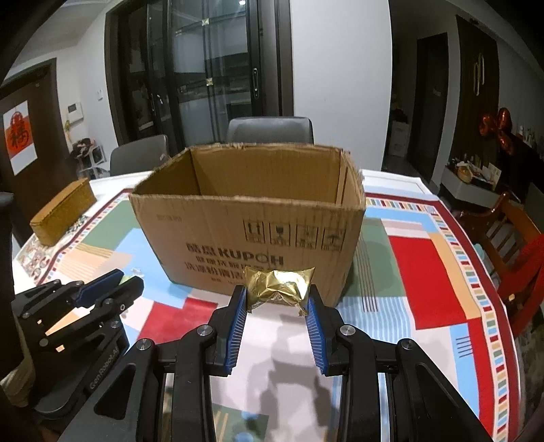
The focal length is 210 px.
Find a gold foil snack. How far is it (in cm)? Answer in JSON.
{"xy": [277, 286], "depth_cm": 11.0}
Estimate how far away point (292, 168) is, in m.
0.28
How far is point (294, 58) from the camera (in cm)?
88.6
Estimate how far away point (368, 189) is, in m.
0.48
